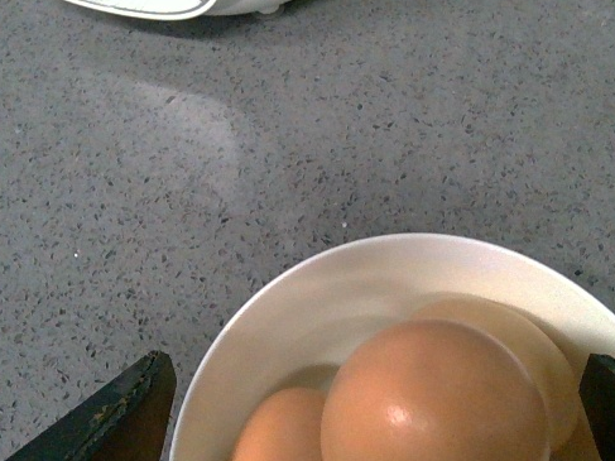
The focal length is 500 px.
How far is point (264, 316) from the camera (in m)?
0.136
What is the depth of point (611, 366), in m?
0.093
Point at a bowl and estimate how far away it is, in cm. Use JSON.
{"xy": [291, 337], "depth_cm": 14.4}
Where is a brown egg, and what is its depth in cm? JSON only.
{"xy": [436, 450], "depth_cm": 7.8}
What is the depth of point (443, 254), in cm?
13.8
